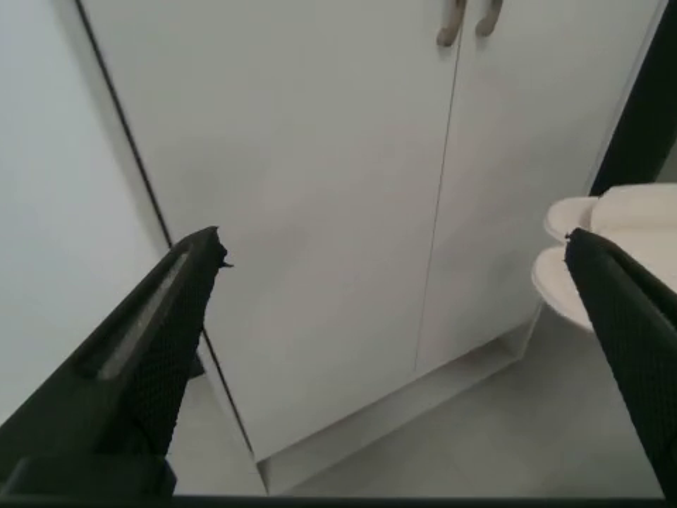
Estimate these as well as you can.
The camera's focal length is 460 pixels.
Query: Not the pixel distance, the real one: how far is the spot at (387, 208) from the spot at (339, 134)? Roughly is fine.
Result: About 3 in, straight-line.
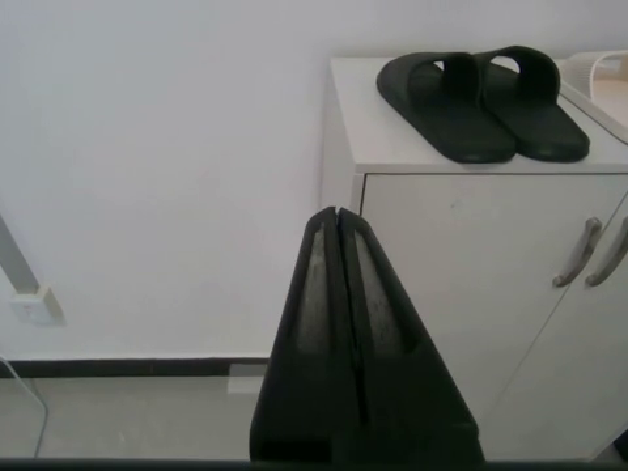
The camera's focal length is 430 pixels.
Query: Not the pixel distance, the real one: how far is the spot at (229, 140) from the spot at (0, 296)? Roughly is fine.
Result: About 20 in, straight-line.
